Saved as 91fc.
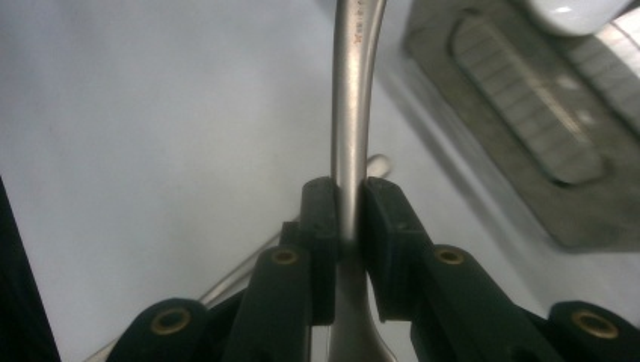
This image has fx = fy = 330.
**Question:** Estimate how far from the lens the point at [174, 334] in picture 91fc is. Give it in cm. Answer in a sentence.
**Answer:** The point at [174, 334] in picture 91fc appears at a camera distance of 5.3 cm.

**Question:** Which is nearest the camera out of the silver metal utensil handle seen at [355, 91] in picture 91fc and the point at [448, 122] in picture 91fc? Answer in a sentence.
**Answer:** The silver metal utensil handle seen at [355, 91] in picture 91fc and the point at [448, 122] in picture 91fc differ in depth, and the closer of them is the silver metal utensil handle seen at [355, 91] in picture 91fc.

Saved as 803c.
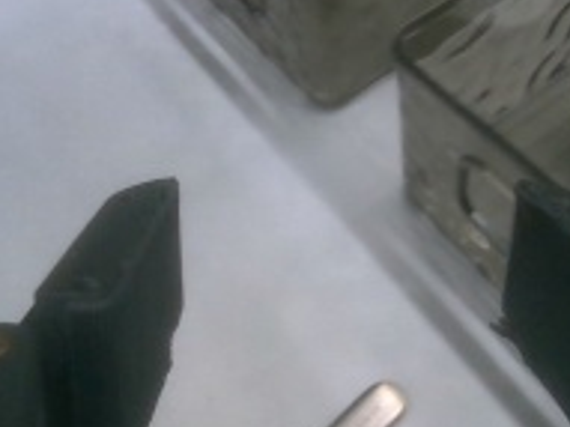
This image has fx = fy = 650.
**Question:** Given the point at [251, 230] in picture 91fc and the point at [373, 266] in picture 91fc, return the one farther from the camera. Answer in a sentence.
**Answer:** Measured from the camera, the farther of the point at [251, 230] in picture 91fc and the point at [373, 266] in picture 91fc is the point at [251, 230] in picture 91fc.

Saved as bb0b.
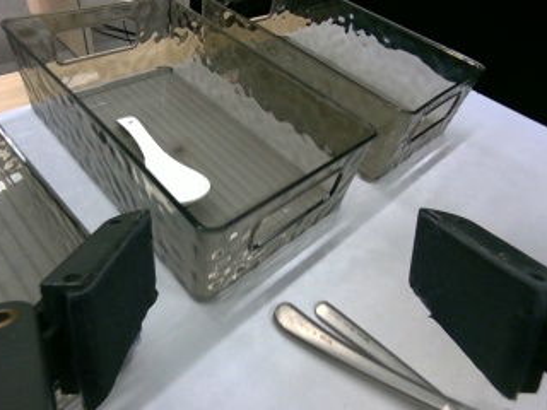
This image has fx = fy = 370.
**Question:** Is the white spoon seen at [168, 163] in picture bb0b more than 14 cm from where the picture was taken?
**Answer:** Yes.

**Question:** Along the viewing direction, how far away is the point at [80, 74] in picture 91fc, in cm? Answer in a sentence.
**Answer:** The estimated depth of the point at [80, 74] in picture 91fc from the camera is 20.2 cm.

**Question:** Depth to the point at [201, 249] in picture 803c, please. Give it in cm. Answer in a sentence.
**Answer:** Along the camera's viewing axis, the point at [201, 249] in picture 803c is 24.4 cm out.

